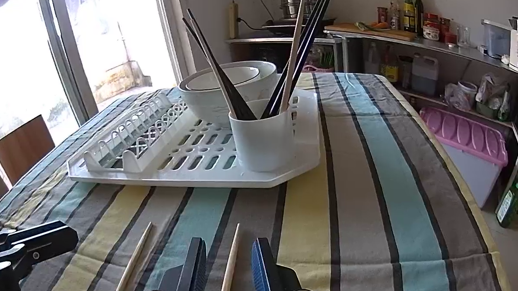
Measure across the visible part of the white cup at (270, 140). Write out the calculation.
Real size ≈ 6.3 cm
Endpoints: (235, 145), (293, 137)
Size in pixels = sqrt((293 - 235)^2 + (145 - 137)^2) = 59 px
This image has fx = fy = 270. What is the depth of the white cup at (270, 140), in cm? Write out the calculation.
Distance from the camera = focal length * real size / size in pixels = 270 * 6.3 / 59 = 28.8 cm
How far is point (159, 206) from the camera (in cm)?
29.2
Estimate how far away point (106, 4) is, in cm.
223.6
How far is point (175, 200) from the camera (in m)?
0.294
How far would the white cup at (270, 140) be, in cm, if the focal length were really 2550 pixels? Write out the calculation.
Distance from the camera = focal length * real size / size in pixels = 2550 * 6.3 / 59 = 272.3 cm
